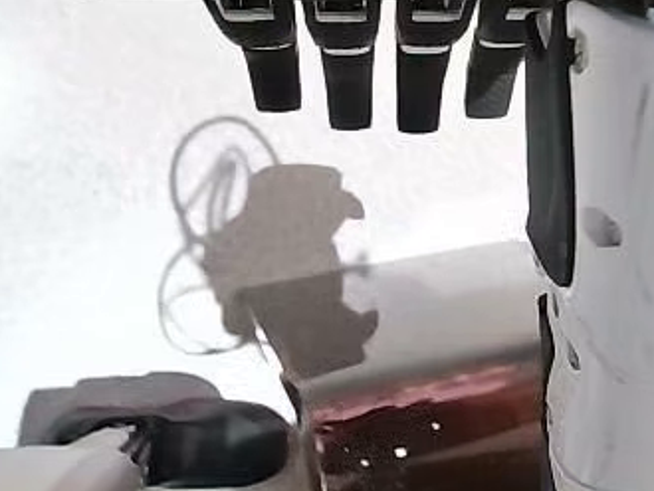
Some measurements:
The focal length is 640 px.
Input: the depth at the spot at pixel (70,317)?
Output: around 511mm
Input: I need the actual distance from the spot at pixel (173,8) to the spot at pixel (256,294), not the on-screen one.
Output: around 259mm
Input: Now find how far the spot at pixel (431,216) is from the spot at pixel (179,303).
Output: around 222mm
Input: Say whether the spot at pixel (256,294) is located less than 800mm from the camera that shot this. Reply YES or NO.
Output: YES
Input: Can you tell how far the spot at pixel (431,216) is from the camera?
Output: around 566mm
